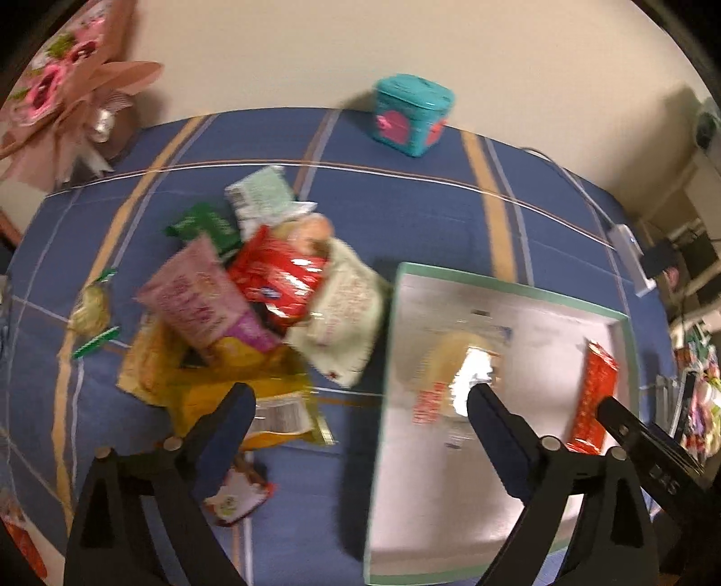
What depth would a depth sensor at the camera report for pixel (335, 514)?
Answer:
15.3 centimetres
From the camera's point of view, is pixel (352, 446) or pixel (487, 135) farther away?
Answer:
Pixel (487, 135)
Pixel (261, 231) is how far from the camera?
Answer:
20.4 centimetres
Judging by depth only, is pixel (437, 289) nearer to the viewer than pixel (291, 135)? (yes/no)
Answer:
Yes
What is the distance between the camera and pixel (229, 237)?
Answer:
20.2 centimetres
